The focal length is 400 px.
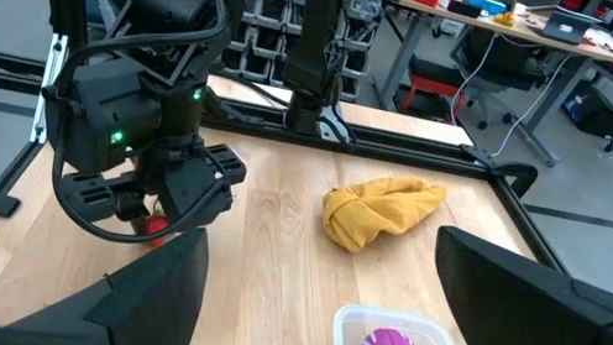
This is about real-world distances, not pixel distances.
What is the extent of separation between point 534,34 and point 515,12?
0.272 metres

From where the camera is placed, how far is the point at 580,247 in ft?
7.336

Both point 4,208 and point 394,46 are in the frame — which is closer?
point 4,208

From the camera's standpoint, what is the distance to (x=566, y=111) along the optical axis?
3.729 meters

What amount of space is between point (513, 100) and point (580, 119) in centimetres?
68.0

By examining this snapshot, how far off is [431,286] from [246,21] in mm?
1927

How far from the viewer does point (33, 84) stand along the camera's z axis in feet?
1.858

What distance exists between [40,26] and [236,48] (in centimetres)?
128.3

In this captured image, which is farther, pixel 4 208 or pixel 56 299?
pixel 4 208

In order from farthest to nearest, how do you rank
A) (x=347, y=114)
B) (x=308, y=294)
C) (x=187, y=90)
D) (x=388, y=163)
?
(x=347, y=114), (x=388, y=163), (x=308, y=294), (x=187, y=90)

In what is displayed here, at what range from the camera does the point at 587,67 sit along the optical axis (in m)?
2.703

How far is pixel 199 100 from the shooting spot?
12.90 inches

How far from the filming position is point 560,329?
66 millimetres

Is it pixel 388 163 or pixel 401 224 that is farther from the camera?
pixel 388 163

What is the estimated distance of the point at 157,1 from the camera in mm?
283

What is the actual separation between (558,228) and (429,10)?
1402mm

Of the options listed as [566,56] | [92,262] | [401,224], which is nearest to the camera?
[92,262]

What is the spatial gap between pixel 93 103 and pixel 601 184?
3.425 m

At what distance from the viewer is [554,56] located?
9.195ft

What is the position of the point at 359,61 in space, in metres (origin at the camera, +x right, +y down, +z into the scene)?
(0.300, -0.643, 2.344)

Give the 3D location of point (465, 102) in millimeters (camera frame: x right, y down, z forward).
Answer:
(1129, -503, 2933)

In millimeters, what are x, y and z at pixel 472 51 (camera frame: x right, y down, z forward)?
(1086, -795, 2695)

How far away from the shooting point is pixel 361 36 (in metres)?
2.163
